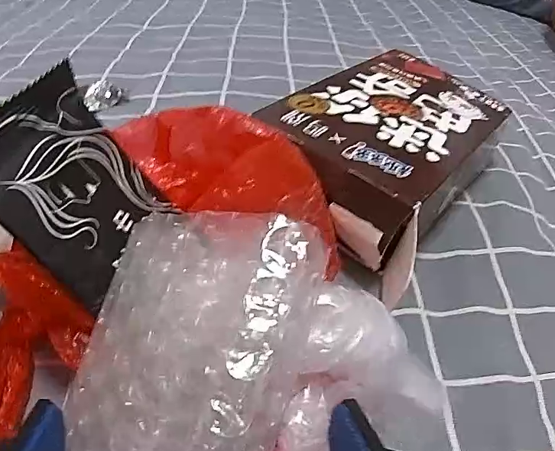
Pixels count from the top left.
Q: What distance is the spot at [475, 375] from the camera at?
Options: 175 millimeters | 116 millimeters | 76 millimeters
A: 175 millimeters
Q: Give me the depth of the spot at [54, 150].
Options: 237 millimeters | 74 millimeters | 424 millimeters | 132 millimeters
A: 132 millimeters
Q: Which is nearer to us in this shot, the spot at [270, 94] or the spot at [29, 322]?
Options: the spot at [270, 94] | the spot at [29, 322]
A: the spot at [29, 322]
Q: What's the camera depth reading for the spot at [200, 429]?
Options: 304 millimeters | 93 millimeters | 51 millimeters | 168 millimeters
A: 93 millimeters
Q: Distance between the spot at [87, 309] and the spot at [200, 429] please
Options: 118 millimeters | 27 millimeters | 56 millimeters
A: 56 millimeters
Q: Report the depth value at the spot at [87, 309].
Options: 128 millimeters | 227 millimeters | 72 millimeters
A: 128 millimeters
